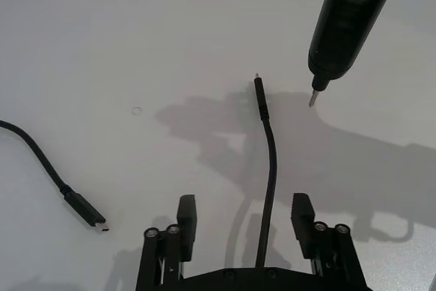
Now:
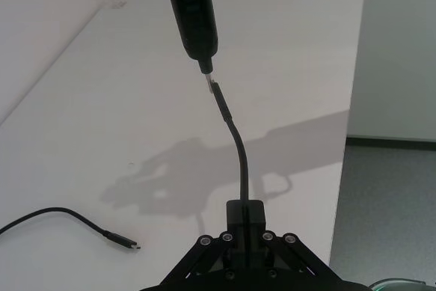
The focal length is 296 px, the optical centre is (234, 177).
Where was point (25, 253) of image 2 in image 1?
out of view
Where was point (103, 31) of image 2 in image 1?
out of view
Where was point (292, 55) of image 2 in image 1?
[421, 41]
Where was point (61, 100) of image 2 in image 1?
out of view
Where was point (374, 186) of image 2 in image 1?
hidden
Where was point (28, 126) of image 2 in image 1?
out of view
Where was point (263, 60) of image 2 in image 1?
[381, 32]
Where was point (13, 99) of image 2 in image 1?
out of view
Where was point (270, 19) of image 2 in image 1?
out of view
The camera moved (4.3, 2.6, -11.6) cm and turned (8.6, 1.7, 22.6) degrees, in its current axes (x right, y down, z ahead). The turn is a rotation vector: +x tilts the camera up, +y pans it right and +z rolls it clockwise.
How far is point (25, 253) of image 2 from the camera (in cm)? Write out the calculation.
In image 1: out of view, so can't triangulate
Estimated depth ≈ 27.9 cm
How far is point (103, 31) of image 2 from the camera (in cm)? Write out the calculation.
In image 1: out of view, so can't triangulate
Estimated depth ≈ 56.8 cm
